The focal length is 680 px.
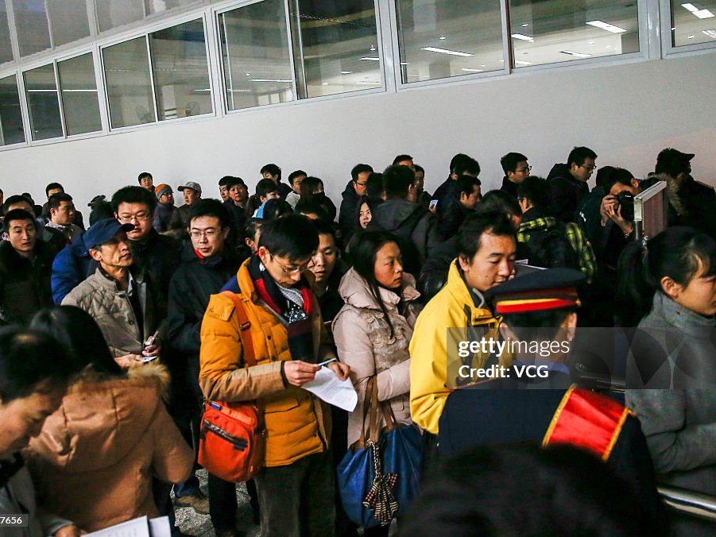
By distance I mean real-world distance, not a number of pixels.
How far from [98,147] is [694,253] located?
39.8 ft

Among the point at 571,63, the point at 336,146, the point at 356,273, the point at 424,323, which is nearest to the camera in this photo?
the point at 424,323

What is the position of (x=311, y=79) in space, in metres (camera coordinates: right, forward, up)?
(-0.64, 9.49, 2.63)

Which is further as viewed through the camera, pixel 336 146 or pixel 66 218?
pixel 336 146

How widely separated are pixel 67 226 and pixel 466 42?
16.0 ft

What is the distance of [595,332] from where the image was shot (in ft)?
7.86

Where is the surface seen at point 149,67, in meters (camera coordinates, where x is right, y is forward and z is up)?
(-3.45, 11.28, 3.33)

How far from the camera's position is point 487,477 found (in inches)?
30.5

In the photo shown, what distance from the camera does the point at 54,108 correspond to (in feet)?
44.2

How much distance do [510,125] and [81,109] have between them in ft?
29.1

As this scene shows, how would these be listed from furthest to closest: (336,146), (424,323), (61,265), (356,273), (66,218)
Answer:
(336,146) → (66,218) → (61,265) → (356,273) → (424,323)

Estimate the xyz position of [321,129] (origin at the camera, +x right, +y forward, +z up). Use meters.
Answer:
(-0.49, 9.22, 1.88)

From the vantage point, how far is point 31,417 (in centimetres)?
149

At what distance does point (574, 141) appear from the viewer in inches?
282

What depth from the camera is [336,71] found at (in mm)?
9216

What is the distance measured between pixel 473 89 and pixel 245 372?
615 cm

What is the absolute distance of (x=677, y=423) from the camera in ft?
5.96

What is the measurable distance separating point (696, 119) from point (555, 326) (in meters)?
5.67

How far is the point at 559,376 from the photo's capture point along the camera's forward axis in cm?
168

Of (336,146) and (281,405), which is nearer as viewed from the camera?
(281,405)

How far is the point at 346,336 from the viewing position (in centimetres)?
268

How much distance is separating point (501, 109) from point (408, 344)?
552 cm

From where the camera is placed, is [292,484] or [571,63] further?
[571,63]
